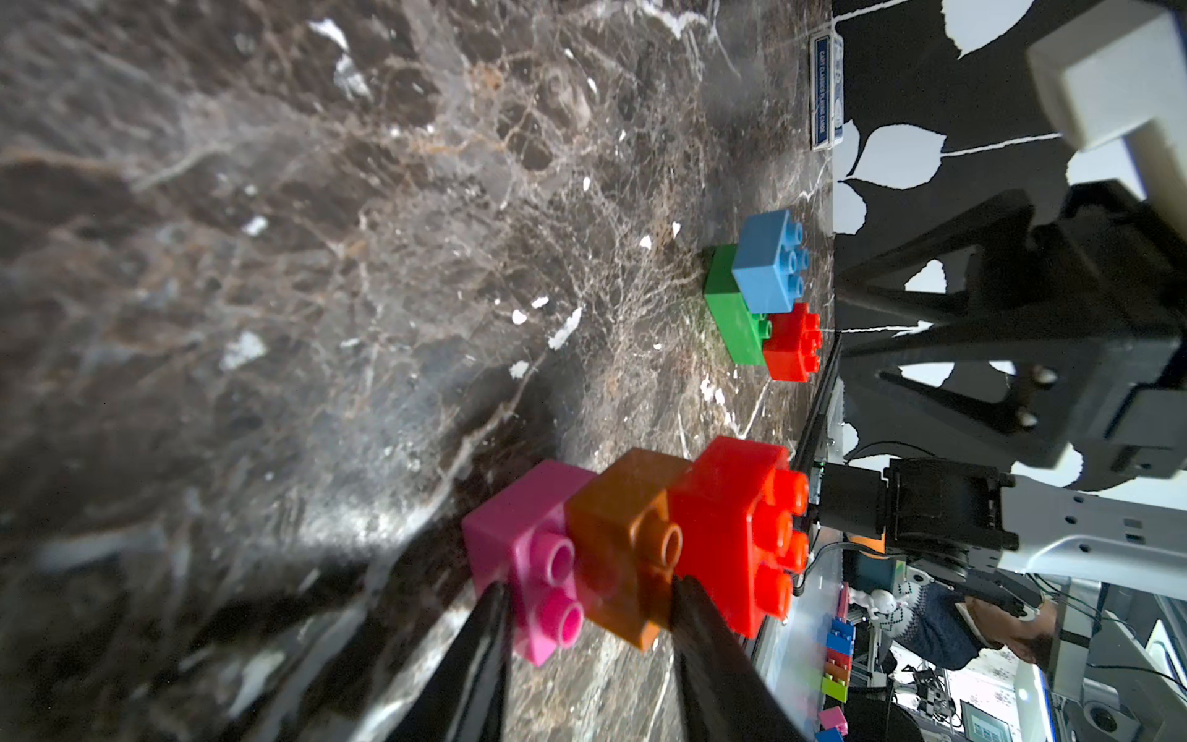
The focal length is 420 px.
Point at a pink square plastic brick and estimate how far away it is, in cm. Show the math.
Pixel: (517, 534)
Endpoints: (468, 556), (573, 566)
Apparent size = √((573 - 468)² + (566 - 556)²) = 105 px
Physical size ≈ 2.5 cm
Distance = focal length · physical size / apparent size = 420 · 2.5 / 105 = 10.0 cm
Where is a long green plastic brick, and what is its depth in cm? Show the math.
Pixel: (744, 328)
Endpoints: (713, 256), (761, 365)
Apparent size = √((761 - 713)² + (365 - 256)²) = 119 px
Physical size ≈ 6.8 cm
Distance = focal length · physical size / apparent size = 420 · 6.8 / 119 = 24.0 cm
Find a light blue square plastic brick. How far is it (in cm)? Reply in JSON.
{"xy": [768, 261], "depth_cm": 18.3}
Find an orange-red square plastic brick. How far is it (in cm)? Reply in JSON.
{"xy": [736, 498], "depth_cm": 9.5}
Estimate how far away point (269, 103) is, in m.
0.067
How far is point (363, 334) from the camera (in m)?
0.081
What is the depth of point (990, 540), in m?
0.332
